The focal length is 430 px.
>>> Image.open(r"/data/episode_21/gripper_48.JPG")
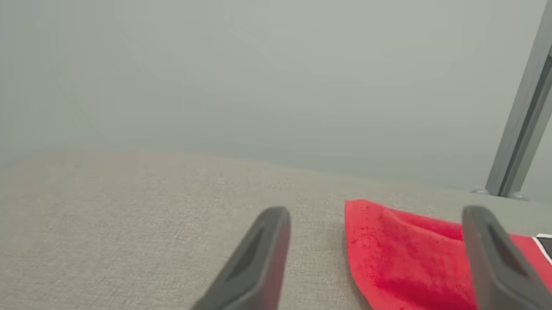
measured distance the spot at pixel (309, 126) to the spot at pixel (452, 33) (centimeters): 27.1
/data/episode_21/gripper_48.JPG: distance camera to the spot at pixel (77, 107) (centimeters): 78.8
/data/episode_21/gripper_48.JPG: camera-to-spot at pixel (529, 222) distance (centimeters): 38.0
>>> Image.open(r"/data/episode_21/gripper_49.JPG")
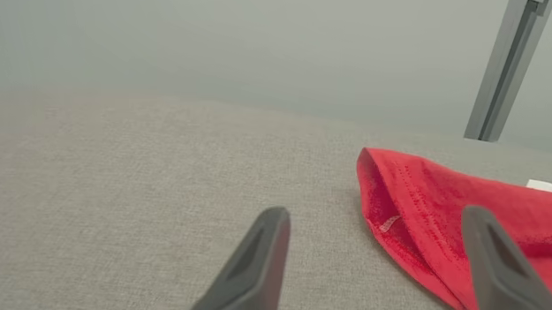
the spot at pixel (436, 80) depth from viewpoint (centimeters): 68.1
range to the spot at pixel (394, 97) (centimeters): 70.7
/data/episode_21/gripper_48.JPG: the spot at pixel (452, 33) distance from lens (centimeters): 61.9
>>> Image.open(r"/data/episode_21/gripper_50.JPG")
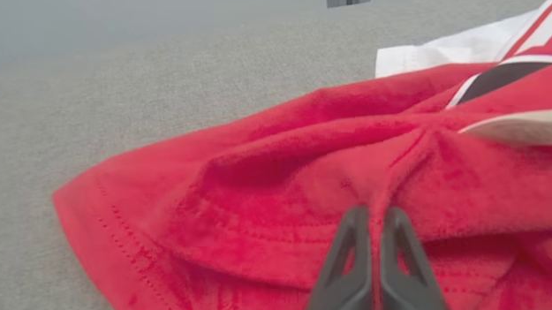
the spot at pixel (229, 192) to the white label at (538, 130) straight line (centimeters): 8.1
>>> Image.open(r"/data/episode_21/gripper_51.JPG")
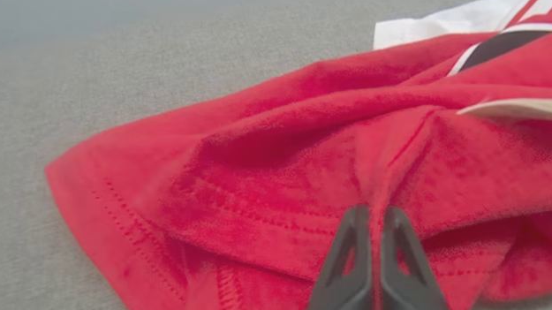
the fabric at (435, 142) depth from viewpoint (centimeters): 10.2
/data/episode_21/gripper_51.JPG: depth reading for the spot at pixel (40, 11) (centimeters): 56.5
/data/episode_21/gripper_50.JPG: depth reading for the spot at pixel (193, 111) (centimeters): 22.9
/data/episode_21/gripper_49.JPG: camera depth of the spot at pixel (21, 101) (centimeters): 43.5
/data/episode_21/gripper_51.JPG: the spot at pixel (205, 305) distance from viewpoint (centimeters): 11.7
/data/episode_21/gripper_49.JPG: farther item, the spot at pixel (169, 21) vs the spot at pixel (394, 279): spot at pixel (169, 21)
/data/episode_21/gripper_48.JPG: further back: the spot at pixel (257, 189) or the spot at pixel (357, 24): spot at pixel (357, 24)
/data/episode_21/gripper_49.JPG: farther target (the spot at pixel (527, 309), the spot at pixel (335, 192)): spot at pixel (335, 192)
